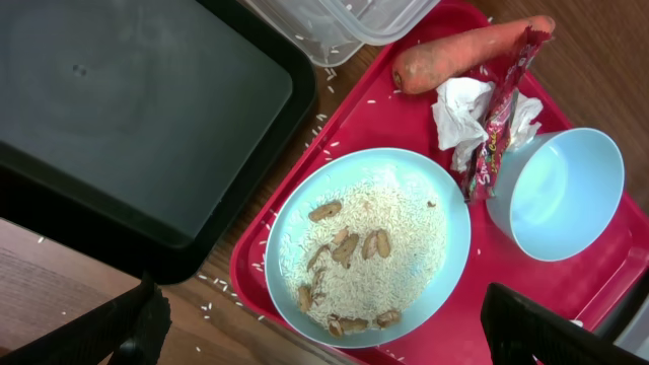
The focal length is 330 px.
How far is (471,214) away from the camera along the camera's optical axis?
316 mm

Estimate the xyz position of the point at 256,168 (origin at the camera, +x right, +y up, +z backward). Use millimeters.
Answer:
(-52, 11, -247)

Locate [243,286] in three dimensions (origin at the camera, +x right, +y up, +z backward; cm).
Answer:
(-6.7, -8.4, -27.0)

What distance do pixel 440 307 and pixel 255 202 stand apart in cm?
22.0

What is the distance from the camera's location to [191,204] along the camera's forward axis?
25.1 cm

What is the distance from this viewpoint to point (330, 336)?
303 mm

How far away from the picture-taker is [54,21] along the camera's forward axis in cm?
20.5

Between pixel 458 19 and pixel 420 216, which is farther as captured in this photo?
pixel 420 216

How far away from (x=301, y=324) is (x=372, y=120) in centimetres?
18.8

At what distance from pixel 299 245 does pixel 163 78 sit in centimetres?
16.3

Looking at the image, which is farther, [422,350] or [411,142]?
[422,350]

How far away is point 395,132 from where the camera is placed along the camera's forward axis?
276 millimetres

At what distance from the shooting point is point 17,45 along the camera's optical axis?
204mm

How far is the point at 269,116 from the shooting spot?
0.813 ft

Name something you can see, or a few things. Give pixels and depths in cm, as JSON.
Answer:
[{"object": "black tray", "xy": [133, 112], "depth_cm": 22.8}]

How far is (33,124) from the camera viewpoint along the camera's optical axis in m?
0.216

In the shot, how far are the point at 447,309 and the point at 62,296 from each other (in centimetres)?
34.3

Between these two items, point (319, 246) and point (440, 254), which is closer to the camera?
point (319, 246)
